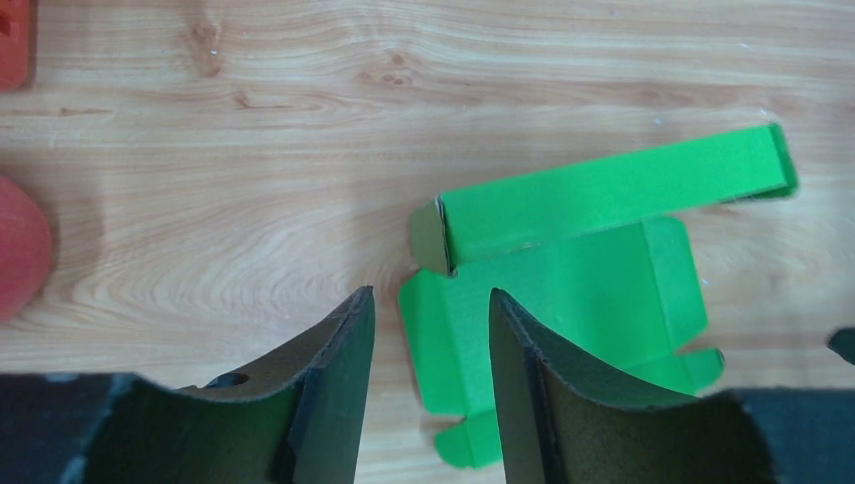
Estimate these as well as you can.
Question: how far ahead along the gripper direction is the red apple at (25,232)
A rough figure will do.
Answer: around 2 cm

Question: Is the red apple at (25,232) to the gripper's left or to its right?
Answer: left

